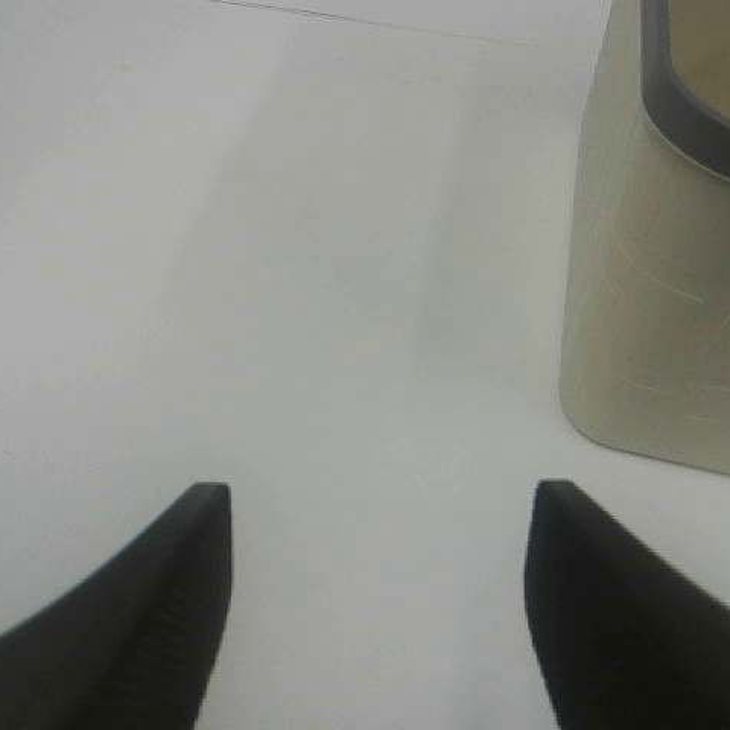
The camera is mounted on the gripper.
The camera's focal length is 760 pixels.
Which way is the beige bin at (715, 306) from the fingertips, left or right, and how far in centimetres? Just the number. Count right as positive.
Answer:
+14.3
What's the distance from my viewpoint to the beige bin at (715, 306) in centimetres? Just the number.
Answer:
31.7
